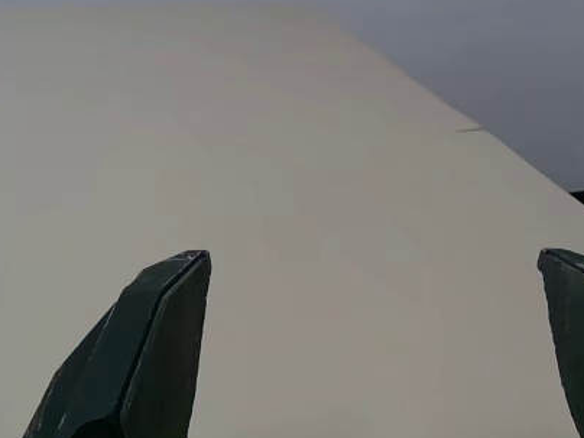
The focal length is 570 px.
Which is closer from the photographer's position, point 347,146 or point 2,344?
point 2,344

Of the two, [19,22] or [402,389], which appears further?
[19,22]

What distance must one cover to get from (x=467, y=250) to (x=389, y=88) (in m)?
0.326

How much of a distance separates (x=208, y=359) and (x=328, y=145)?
0.261 metres

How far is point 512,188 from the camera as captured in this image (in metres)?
0.407

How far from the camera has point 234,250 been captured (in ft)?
1.086

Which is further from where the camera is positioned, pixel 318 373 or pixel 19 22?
pixel 19 22

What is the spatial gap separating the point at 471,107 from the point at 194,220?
1.130 metres

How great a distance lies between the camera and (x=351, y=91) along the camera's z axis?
603 millimetres

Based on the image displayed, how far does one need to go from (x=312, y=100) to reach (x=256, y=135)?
10.9cm

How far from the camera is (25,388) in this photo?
23.8 cm

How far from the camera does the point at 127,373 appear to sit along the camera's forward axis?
81mm

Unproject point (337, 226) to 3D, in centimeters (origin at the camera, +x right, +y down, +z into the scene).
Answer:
(2.9, 0.5, 35.6)

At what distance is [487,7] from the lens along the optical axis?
121.9 centimetres

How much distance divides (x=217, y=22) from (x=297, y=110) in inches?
16.65

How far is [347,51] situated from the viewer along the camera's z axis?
76.0 cm

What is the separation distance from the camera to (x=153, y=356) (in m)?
0.088

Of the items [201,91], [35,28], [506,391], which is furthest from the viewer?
[35,28]

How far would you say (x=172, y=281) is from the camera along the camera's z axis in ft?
0.339

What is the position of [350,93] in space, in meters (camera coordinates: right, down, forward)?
(0.061, -0.131, 0.598)

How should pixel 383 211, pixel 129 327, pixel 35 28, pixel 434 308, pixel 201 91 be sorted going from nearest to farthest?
pixel 129 327 < pixel 434 308 < pixel 383 211 < pixel 201 91 < pixel 35 28

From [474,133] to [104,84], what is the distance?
377mm

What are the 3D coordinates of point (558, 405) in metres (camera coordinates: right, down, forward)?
(0.111, 0.078, 0.228)
